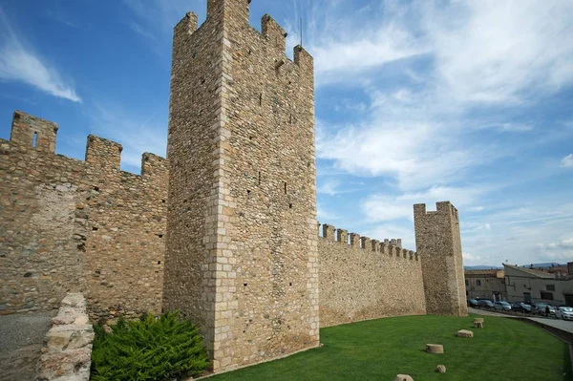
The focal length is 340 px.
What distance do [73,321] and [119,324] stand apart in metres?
3.22

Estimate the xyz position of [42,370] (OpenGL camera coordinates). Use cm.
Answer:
(-326, -240, -452)

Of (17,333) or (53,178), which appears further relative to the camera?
(53,178)

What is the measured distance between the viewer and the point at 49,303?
851 cm

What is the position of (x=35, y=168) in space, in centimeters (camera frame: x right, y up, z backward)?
(-648, 57, -875)

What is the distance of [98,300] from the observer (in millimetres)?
9344

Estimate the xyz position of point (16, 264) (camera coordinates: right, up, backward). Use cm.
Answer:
(-645, -178, -810)

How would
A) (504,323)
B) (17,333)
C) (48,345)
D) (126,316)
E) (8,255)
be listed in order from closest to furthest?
(48,345) < (17,333) < (8,255) < (126,316) < (504,323)

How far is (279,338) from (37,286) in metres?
6.63

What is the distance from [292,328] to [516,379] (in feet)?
20.3

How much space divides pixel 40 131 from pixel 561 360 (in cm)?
1704

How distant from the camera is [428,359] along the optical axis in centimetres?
1054

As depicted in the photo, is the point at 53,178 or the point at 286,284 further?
the point at 286,284

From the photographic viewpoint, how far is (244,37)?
36.1 feet

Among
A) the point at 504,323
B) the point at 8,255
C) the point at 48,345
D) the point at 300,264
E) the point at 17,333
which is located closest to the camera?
the point at 48,345

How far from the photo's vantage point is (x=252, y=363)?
9391mm

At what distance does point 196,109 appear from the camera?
1082 centimetres

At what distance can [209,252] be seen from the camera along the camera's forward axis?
30.1 feet

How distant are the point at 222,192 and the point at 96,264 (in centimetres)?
404

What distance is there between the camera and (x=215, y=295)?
8.72 meters

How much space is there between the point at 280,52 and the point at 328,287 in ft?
38.0

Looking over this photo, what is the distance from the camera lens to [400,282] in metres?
25.7
